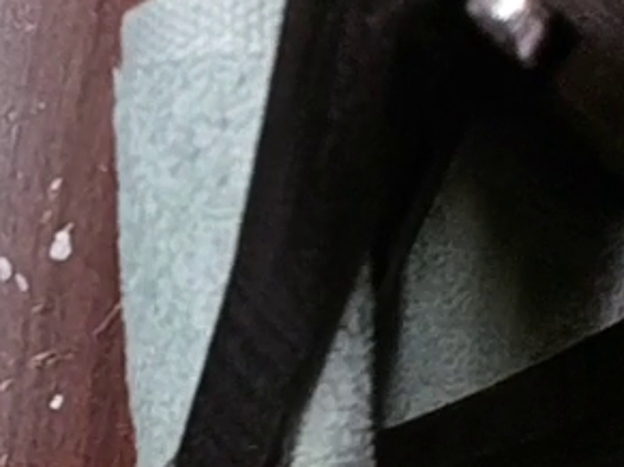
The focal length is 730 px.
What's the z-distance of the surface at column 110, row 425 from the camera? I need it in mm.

98 mm

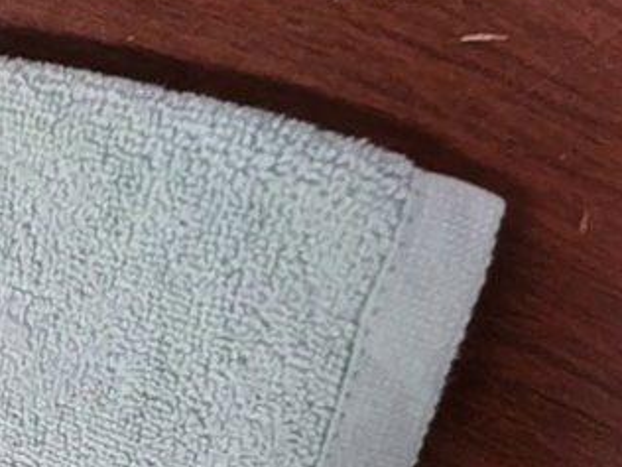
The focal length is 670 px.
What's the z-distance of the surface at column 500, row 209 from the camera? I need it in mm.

94 mm

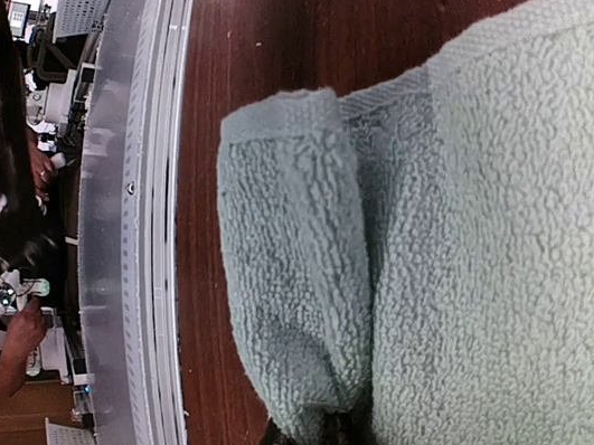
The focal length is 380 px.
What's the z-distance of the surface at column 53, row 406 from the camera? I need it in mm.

1861 mm

